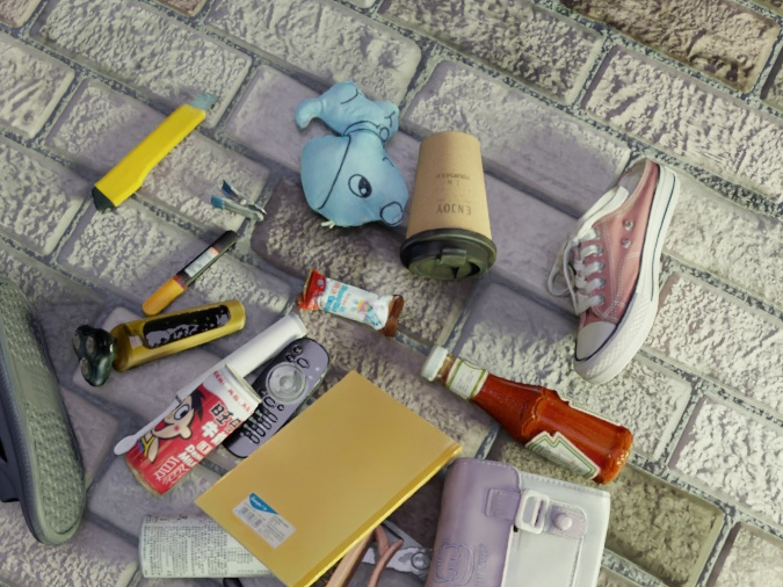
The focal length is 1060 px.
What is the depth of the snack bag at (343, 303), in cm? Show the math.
Edges: (302, 288), (398, 317)
True span across the line of sight ≈ 9.9 cm
Span in the image = √((398 − 302)² + (317 − 288)²) = 100 px
Depth = focal length × true span / span in the image = 1060 × 9.9 / 100 = 104.9 cm
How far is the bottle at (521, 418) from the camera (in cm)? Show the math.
Edges: (426, 358), (627, 461)
True span across the line of sight ≈ 21.5 cm
Span in the image = √((627 − 426)² + (461 − 358)²) = 226 px
Depth = focal length × true span / span in the image = 1060 × 21.5 / 226 = 100.8 cm
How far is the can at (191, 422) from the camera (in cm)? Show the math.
Edges: (136, 479), (245, 379)
True span across the line of sight ≈ 13.8 cm
Span in the image = √((245 − 136)² + (479 − 379)²) = 148 px
Depth = focal length × true span / span in the image = 1060 × 13.8 / 148 = 98.8 cm
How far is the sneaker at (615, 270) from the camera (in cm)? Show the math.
Edges: (636, 160), (594, 383)
True span across the line of sight ≈ 21.6 cm
Span in the image = √((636 − 594)² + (383 − 160)²) = 227 px
Depth = focal length × true span / span in the image = 1060 × 21.6 / 227 = 100.9 cm
